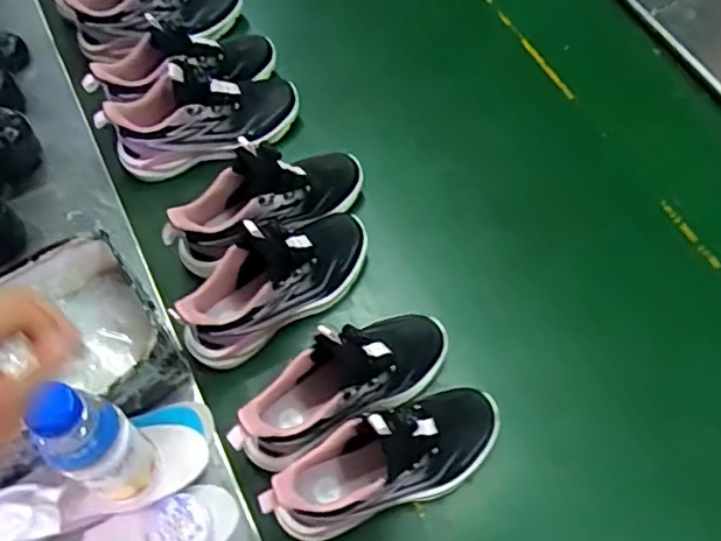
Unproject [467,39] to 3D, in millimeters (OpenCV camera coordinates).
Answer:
(169, -368, 1085)

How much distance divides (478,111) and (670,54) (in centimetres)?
28.5

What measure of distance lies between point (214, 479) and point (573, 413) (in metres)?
0.435

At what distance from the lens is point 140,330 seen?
0.696 metres

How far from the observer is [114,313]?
0.692 metres

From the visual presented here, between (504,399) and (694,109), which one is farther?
(694,109)

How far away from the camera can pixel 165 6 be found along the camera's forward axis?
93.5 centimetres

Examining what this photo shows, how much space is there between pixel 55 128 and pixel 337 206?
0.390m

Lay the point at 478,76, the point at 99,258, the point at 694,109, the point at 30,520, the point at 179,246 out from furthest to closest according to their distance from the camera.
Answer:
the point at 478,76
the point at 694,109
the point at 179,246
the point at 99,258
the point at 30,520

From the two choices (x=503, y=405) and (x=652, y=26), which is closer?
(x=503, y=405)

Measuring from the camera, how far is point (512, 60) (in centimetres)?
107.4

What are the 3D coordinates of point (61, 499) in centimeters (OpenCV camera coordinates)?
(-28.3, 21.7, 64.7)

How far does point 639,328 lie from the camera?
819 millimetres

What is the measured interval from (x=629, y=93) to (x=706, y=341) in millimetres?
387

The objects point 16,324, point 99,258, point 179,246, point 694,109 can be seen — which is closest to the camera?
point 16,324

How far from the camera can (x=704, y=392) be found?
0.801 m

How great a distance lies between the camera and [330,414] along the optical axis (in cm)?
66.5

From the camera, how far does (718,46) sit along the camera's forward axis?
1059mm

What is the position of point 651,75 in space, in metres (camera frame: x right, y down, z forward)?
(0.424, -0.285, 0.995)

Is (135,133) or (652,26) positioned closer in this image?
(135,133)

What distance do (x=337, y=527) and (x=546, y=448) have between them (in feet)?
1.002

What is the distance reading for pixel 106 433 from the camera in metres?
0.544

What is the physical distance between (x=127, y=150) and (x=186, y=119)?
0.098m
